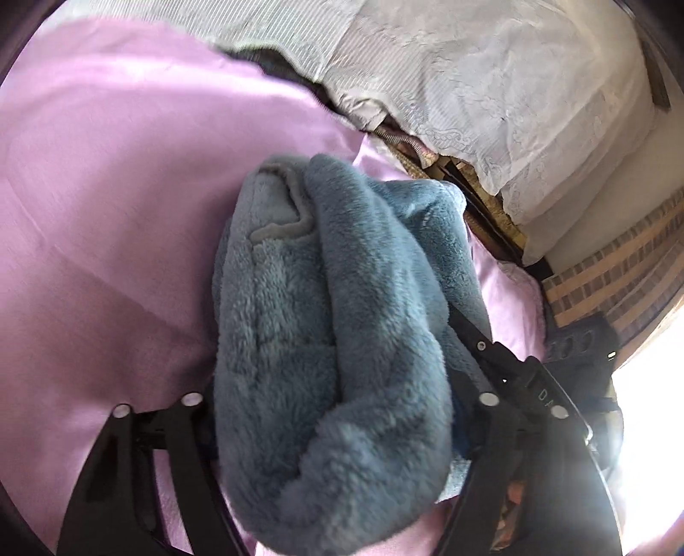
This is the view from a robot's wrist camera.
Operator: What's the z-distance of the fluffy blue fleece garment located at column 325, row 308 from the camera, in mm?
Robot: 95 mm.
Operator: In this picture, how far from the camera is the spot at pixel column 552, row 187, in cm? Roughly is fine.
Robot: 50 cm.
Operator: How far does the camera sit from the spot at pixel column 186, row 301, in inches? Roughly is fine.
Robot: 4 in.
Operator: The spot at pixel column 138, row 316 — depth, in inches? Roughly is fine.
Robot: 3 in.
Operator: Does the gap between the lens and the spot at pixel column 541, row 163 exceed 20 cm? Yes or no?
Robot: Yes.
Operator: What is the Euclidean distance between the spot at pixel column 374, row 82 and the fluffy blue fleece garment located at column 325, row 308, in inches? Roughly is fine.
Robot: 18 in.
